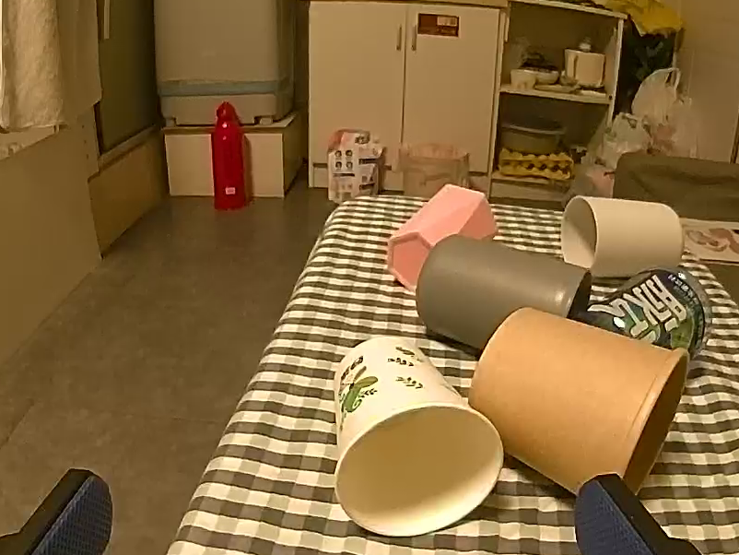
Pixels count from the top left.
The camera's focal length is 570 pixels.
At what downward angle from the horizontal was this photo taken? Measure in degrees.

About 26 degrees.

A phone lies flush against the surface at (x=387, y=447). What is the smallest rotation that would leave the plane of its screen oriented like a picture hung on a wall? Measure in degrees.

About 1 degree.

